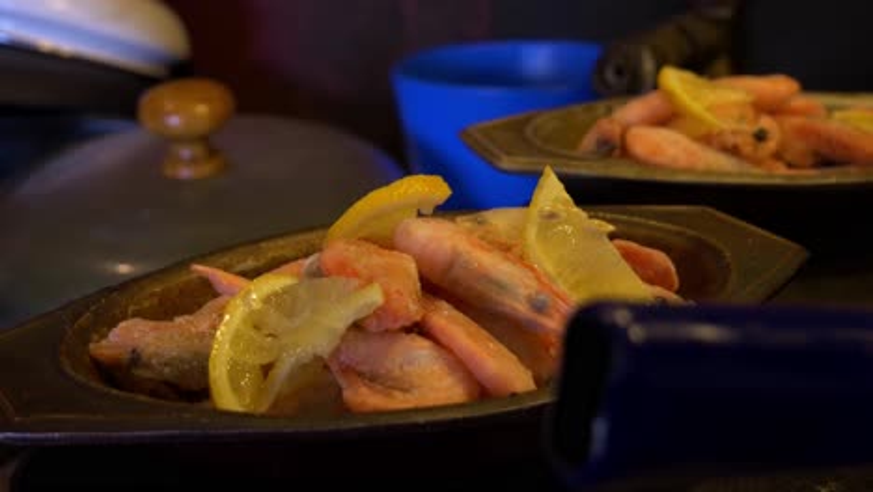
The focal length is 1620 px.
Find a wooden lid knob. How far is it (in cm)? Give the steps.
Location: (187, 123)
Edge pixels: (181, 79), (194, 177)
Apparent span = √((194 - 181)² + (177 - 79)²) = 99 px
Real span ≈ 5.1 cm
Depth = focal length · real span / apparent span = 1620 · 5.1 / 99 = 83.5 cm
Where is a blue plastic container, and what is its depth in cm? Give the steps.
Location: (480, 99)
Edge pixels: (409, 159), (592, 43)
Apparent span = √((592 - 409)² + (159 - 43)²) = 217 px
Real span ≈ 13.1 cm
Depth = focal length · real span / apparent span = 1620 · 13.1 / 217 = 97.8 cm
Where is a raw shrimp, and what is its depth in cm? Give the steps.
Location: (482, 274)
Edge pixels: (398, 226), (566, 319)
Apparent span = √((566 - 398)² + (319 - 226)²) = 192 px
Real span ≈ 6.4 cm
Depth = focal length · real span / apparent span = 1620 · 6.4 / 192 = 54.0 cm
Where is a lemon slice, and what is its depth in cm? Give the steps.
Location: (280, 334)
Edge pixels: (209, 388), (355, 280)
Apparent span = √((355 - 209)² + (388 - 280)²) = 182 px
Real span ≈ 5.9 cm
Depth = focal length · real span / apparent span = 1620 · 5.9 / 182 = 52.5 cm
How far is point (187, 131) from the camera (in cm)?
83.3
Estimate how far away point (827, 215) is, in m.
0.704
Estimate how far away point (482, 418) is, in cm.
46.3
